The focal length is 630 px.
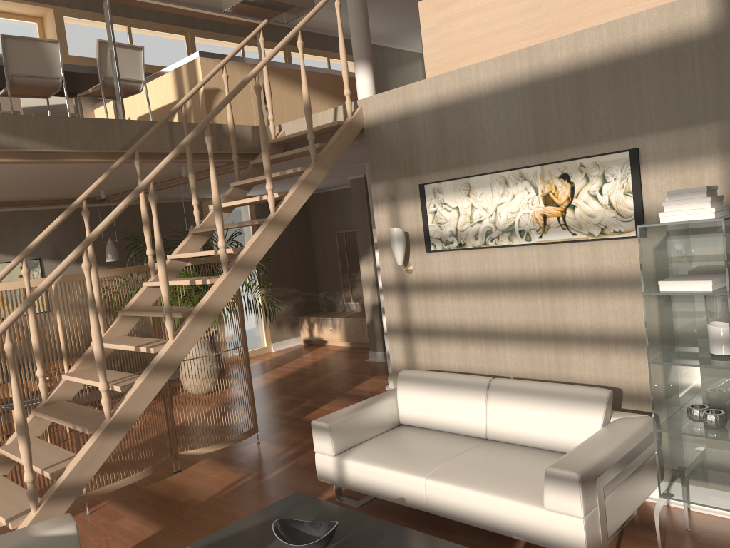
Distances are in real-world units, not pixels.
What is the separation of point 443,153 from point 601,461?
229 centimetres

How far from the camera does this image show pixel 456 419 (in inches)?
154

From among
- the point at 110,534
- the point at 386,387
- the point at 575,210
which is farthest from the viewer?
the point at 386,387

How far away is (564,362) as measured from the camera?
3.92 metres

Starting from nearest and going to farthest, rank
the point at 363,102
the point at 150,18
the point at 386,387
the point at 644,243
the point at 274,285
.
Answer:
the point at 644,243 < the point at 363,102 < the point at 386,387 < the point at 150,18 < the point at 274,285

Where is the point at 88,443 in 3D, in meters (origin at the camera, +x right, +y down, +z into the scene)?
(-1.44, 0.88, 3.30)

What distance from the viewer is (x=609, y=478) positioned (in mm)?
2921

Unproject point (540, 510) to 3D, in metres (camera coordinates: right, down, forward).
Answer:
(0.80, 1.08, 2.88)

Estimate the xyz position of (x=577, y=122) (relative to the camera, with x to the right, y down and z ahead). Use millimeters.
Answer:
(1232, -877, 3661)

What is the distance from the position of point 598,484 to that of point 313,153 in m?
2.80

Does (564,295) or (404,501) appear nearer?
(404,501)

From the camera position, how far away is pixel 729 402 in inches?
120

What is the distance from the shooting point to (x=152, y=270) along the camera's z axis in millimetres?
4550

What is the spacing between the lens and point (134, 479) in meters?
4.56

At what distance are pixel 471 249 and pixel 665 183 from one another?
1.31 m

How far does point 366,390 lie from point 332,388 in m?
0.45

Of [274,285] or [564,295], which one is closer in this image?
[564,295]

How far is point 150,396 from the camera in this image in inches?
138

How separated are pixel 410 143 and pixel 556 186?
3.85 ft

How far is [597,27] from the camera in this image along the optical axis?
11.5 feet

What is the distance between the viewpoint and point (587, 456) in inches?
114

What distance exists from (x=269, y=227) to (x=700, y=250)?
250 cm

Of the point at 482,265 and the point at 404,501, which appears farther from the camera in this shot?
the point at 482,265
